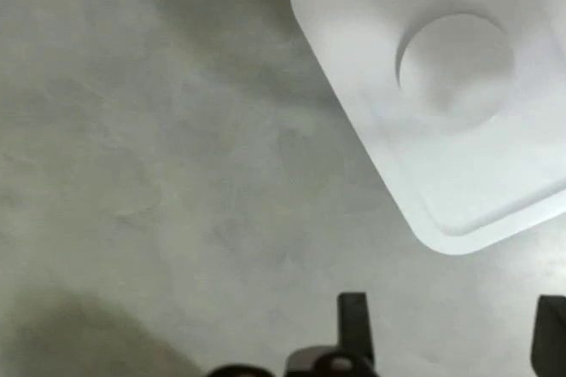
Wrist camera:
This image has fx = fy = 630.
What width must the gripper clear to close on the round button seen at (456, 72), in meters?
0.054 meters
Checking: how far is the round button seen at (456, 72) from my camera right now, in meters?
0.304 meters
